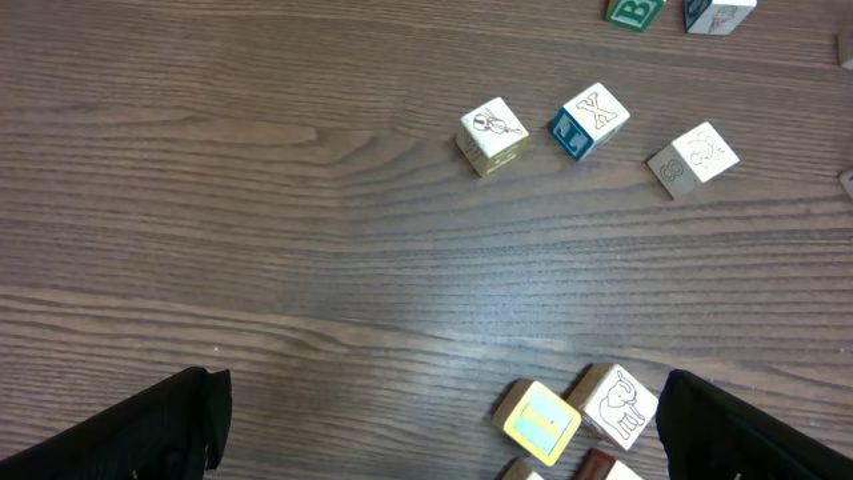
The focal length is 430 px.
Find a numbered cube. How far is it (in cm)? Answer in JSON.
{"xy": [593, 115], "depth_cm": 26.0}
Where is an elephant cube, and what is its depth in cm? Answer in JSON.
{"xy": [615, 402], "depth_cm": 21.7}
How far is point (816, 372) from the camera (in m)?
0.255
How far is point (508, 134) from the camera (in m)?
0.255
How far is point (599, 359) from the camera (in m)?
0.252
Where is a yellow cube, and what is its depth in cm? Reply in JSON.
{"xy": [537, 419], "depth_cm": 21.4}
